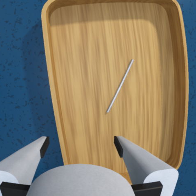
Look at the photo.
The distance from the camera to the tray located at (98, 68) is 9.0 in.
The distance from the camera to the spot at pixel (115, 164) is 10.4 in.
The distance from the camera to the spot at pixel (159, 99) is 9.8 in.
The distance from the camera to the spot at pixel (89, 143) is 9.8 in.
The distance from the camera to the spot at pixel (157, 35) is 9.0 in.
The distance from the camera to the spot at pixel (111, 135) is 9.9 in.
